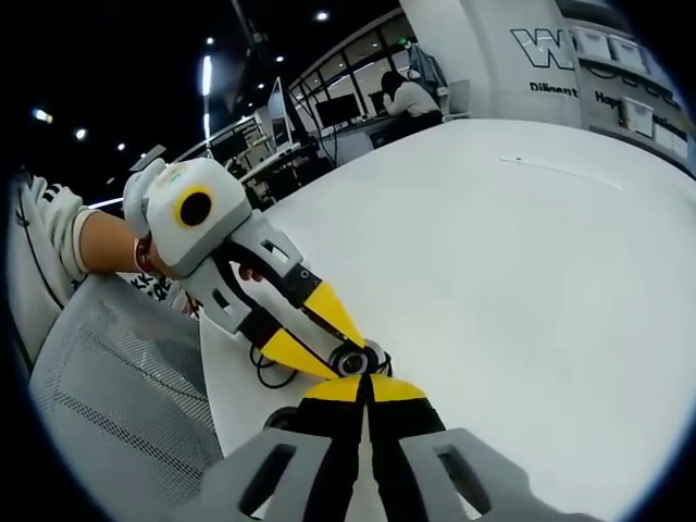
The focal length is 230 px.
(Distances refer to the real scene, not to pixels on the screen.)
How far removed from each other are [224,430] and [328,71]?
16.624ft

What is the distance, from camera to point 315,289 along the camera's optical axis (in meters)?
0.14

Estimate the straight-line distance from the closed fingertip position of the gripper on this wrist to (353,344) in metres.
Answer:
0.02

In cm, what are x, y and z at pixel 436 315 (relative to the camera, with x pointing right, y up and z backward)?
(6.0, -3.6, -16.4)

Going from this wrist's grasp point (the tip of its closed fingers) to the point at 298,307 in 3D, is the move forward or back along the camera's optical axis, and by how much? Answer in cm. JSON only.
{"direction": "forward", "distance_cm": 2.0}

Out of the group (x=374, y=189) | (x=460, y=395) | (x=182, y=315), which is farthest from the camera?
(x=374, y=189)

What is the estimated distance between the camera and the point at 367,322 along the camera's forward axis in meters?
0.18

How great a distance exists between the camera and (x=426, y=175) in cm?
38.2

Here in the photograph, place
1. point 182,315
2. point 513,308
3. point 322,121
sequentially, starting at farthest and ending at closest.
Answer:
point 322,121 > point 182,315 > point 513,308

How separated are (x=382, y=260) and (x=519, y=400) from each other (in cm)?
18.3

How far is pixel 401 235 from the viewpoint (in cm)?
26.2

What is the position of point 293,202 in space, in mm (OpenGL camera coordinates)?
(-156, 157, -529)

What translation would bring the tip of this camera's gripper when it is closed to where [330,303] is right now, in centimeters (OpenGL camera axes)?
(-2.1, 3.9, -1.8)

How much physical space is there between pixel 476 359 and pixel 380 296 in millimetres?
100

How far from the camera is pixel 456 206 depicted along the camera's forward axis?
27.1 centimetres

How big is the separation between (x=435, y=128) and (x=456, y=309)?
87.1 centimetres

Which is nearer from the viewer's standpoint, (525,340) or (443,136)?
(525,340)

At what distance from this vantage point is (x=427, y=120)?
1.68 m

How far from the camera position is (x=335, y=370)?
13.3cm

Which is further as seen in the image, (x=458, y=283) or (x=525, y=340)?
(x=458, y=283)

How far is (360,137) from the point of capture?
75.07 inches

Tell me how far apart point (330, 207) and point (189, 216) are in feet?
1.03

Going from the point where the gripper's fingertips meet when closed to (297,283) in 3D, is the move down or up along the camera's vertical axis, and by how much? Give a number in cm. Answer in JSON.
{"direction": "up", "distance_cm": 5.2}

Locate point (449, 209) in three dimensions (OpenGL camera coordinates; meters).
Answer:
(0.118, 0.074, -0.271)

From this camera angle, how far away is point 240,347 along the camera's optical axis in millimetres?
210

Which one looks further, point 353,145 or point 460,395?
point 353,145

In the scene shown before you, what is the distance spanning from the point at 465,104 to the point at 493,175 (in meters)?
1.96
